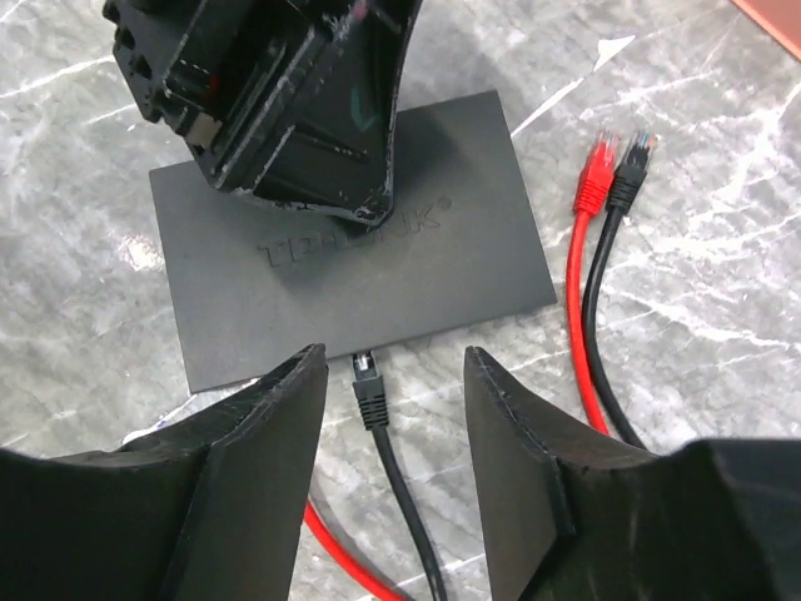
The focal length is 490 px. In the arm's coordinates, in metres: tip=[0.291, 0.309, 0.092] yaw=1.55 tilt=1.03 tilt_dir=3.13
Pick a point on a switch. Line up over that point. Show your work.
Switch: pixel (483, 238)
Where the gripper would land: (401, 364)
Error right in the picture ≈ 0.036 m
Error up in the picture ≈ 0.053 m
Picture right, in the arm's axes = (cos(yaw), sin(yaw)) = (cos(1.55), sin(1.55)) = (0.021, 1.000)
Picture up, in the arm's axes = (-sin(yaw), cos(yaw)) = (-1.000, 0.021)
Move = error right * picture right + error up * picture up = 0.036 * (0.021, 1.000) + 0.053 * (-1.000, 0.021) = (-0.052, 0.037) m
New position = tip + move = (0.291, 0.309) + (-0.052, 0.037) = (0.239, 0.346) m
Length of the move = sqrt((-0.052)^2 + 0.037^2) = 0.064 m
Lined up before moving (within 0.02 m)? 0.064 >= 0.02, so no
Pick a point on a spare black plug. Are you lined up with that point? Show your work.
Spare black plug: pixel (631, 164)
Where the gripper would land: (401, 364)
Error right in the picture ≈ 0.109 m
Error up in the picture ≈ 0.093 m
Picture right, in the arm's axes = (cos(yaw), sin(yaw)) = (cos(1.55), sin(1.55)) = (0.021, 1.000)
Picture up, in the arm's axes = (-sin(yaw), cos(yaw)) = (-1.000, 0.021)
Move = error right * picture right + error up * picture up = 0.109 * (0.021, 1.000) + 0.093 * (-1.000, 0.021) = (-0.091, 0.111) m
New position = tip + move = (0.291, 0.309) + (-0.091, 0.111) = (0.200, 0.420) m
Length of the move = sqrt((-0.091)^2 + 0.111^2) = 0.144 m
Lined up (within 0.02 m)? 0.144 >= 0.02, so no
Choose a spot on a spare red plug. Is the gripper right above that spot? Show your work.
Spare red plug: pixel (598, 169)
Where the gripper would land: (401, 364)
Error right in the picture ≈ 0.093 m
Error up in the picture ≈ 0.091 m
Picture right, in the arm's axes = (cos(yaw), sin(yaw)) = (cos(1.55), sin(1.55)) = (0.021, 1.000)
Picture up, in the arm's axes = (-sin(yaw), cos(yaw)) = (-1.000, 0.021)
Move = error right * picture right + error up * picture up = 0.093 * (0.021, 1.000) + 0.091 * (-1.000, 0.021) = (-0.089, 0.095) m
New position = tip + move = (0.291, 0.309) + (-0.089, 0.095) = (0.202, 0.404) m
Length of the move = sqrt((-0.089)^2 + 0.095^2) = 0.130 m
Lined up (within 0.02 m)? 0.130 >= 0.02, so no
